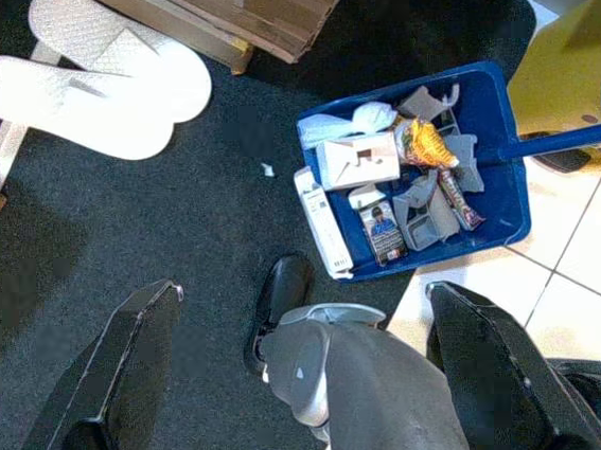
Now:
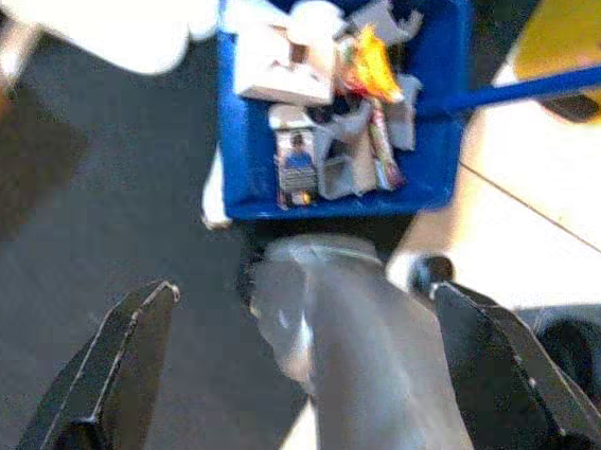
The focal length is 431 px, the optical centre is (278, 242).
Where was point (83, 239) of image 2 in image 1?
[88, 333]
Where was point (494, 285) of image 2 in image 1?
hidden
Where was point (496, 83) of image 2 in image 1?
hidden
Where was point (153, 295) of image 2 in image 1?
on the gripper
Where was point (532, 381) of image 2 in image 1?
on the gripper
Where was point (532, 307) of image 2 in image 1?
hidden
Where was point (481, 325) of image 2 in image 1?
on the gripper
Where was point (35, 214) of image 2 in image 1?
[41, 313]
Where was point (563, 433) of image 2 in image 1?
on the gripper
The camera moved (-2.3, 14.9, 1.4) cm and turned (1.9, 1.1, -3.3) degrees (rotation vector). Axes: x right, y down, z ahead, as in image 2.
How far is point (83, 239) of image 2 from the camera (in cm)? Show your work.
In image 1: (88, 333)
Lens distortion: small
Corrected for the turn = (88, 333) rotated by (-1.9, -1.1, 3.3) degrees = (71, 337)
Parallax in y = 337 - 239 = 98 px
Pixels from centre = 337 - 242 = 95 px
Depth = (focal length * move down - pixels from centre * move ahead) / parallax = (431 * 14.9 - 95 * 1.4) / 98 = (6421.9 - 133) / 98 = 6288.9 / 98 = 64.2 cm
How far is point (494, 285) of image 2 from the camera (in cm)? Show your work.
In image 1: hidden, so can't triangulate
Depth by eye: about 73.1 cm
